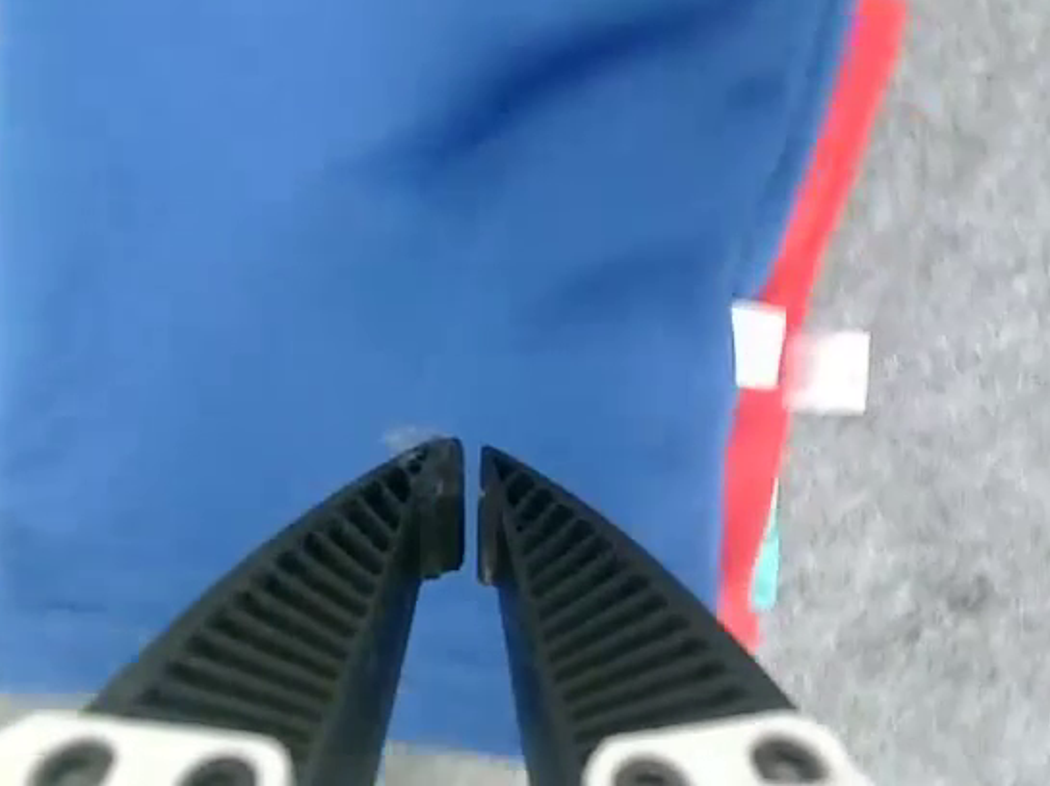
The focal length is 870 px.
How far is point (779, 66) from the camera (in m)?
0.187
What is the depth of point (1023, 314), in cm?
22.8
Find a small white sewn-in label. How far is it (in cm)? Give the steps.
Pixel: (827, 363)
Endpoints: (827, 412), (830, 331)
Size in the image = √((830 − 827)² + (412 − 331)²) = 81 px
Real size ≈ 2.1 cm
Distance from the camera = focal length × real size / size in the image = 870 × 2.1 / 81 = 22.6 cm
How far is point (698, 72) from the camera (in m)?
0.188
